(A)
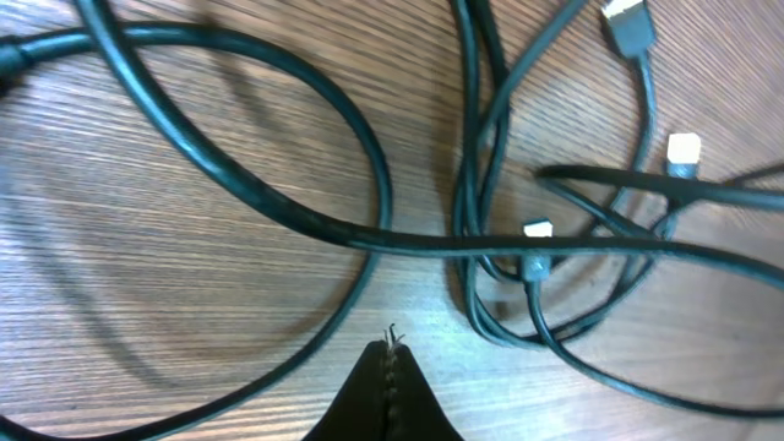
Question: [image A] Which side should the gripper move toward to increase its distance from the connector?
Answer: Left

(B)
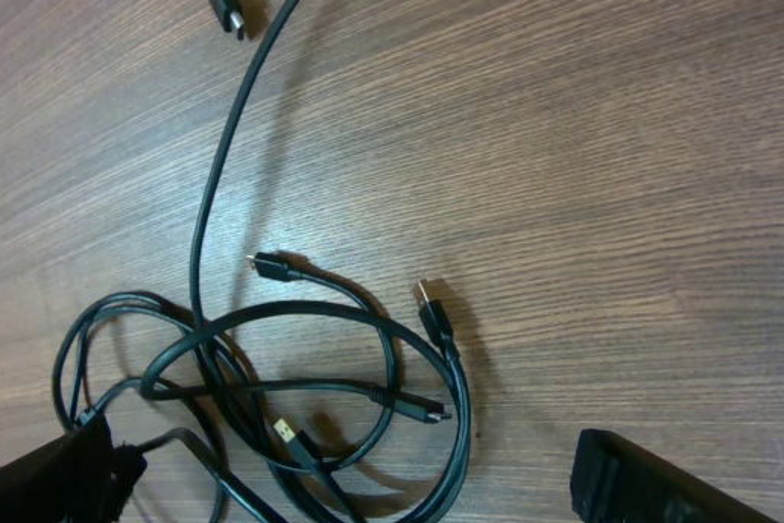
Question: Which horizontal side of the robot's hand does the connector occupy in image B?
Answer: Left

